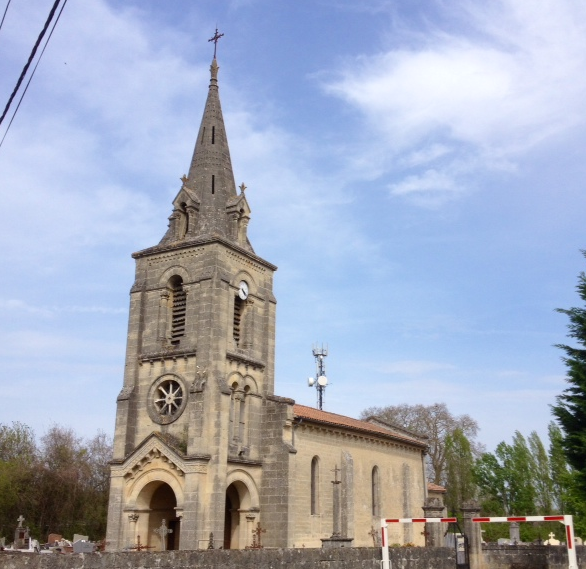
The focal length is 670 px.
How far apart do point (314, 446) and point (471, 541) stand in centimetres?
833

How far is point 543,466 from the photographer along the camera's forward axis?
5626 centimetres

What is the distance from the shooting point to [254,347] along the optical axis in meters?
30.8

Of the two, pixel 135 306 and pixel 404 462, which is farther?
pixel 404 462

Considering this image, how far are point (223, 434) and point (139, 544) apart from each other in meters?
5.24

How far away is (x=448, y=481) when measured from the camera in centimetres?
6000

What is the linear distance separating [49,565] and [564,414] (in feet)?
40.7

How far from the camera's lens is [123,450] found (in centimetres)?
2833

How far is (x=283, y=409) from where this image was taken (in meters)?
29.5

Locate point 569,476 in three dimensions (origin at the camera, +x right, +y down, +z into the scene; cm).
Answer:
(836, 581, 2034)

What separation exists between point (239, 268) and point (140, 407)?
7.55 metres

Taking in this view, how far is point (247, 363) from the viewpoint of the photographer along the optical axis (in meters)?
29.8

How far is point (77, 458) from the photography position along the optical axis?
5551 cm

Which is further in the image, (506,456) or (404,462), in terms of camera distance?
(506,456)

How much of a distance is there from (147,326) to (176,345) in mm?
1671

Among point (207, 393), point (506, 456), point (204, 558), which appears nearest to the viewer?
point (204, 558)

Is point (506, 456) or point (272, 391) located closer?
point (272, 391)

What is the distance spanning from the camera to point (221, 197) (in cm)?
3239

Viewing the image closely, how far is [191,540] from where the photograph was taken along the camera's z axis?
25070 mm

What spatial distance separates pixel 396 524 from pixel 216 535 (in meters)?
12.3

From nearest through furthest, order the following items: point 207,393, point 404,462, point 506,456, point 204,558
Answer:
1. point 204,558
2. point 207,393
3. point 404,462
4. point 506,456

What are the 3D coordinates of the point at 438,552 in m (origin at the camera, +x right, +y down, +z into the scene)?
(4.38, 8.06, 20.21)

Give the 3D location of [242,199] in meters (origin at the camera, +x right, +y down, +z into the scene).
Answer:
(-2.43, -4.09, 32.51)
